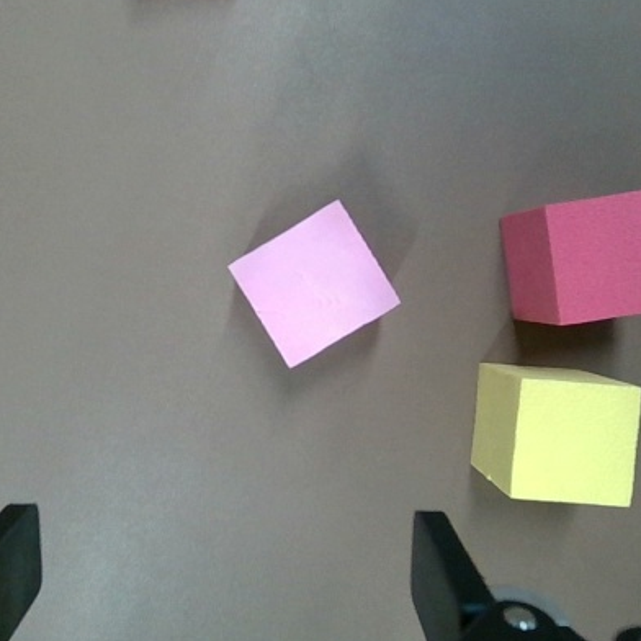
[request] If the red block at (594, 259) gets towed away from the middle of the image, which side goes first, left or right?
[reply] right
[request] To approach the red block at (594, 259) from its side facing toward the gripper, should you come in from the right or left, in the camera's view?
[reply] left
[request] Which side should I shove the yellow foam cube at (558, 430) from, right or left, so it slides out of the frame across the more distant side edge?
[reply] right
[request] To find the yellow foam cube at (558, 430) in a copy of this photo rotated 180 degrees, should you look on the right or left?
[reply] left
